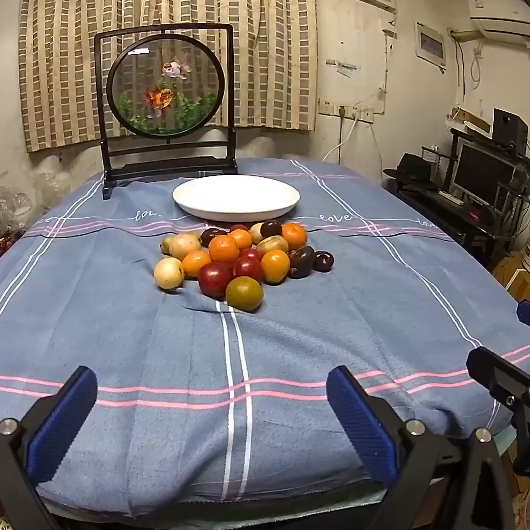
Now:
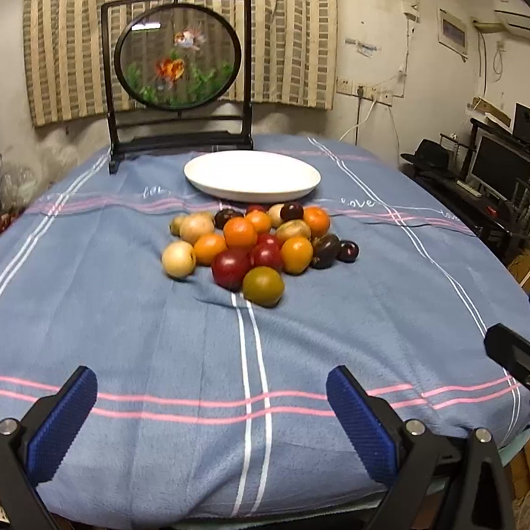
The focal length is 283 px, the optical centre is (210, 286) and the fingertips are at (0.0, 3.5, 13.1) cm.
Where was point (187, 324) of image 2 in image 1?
[176, 328]
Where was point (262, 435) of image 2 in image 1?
[243, 414]
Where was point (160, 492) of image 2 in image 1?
[155, 470]
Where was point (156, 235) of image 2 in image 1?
[148, 254]
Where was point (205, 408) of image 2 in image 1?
[194, 395]
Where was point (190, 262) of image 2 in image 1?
[178, 276]
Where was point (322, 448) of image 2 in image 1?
[300, 427]
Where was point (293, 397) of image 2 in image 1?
[270, 384]
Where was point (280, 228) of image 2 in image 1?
[260, 243]
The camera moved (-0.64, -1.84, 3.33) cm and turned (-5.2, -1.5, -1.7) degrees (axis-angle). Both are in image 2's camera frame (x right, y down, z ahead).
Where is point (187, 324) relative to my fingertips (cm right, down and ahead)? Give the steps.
In image 1: (176, 328)
Lens distortion: small
Corrected for the turn = (176, 328) rotated by (5.2, 1.5, 1.7) degrees = (183, 301)
Disparity in y = 301 - 324 = -23 px
Pixels from centre = 301 - 286 = 15 px
Depth = (focal length * move down - pixels from centre * move ahead) / disparity = (283 * (-1.84) - 15 * 3.33) / (-23) = (-520.72 - 49.95) / (-23) = -570.67 / (-23) = 24.8 cm
Right of the camera = (x - centre x) * depth / focal length = (187 - 210) * 24.8 / 283 = -2.0 cm
Down from the camera = (y - centre y) * depth / focal length = (324 - 286) * 24.8 / 283 = 3.3 cm
Offset = (right, down, depth) - fingertips = (-2.0, 3.3, 24.8) - (0.0, 3.5, 13.1) = (-2.0, -0.2, 11.7) cm
Between the fingers? no
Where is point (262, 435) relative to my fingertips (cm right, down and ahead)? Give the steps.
In image 1: (243, 414)
Lens distortion: too large to triangulate
Depth by eye: about 15.6 cm
Right of the camera: about 3.2 cm
Down from the camera: about 9.2 cm
Offset = (right, down, depth) - fingertips = (3.2, 9.2, 15.6) - (0.0, 3.5, 13.1) = (3.2, 5.7, 2.5) cm
Between the fingers? no
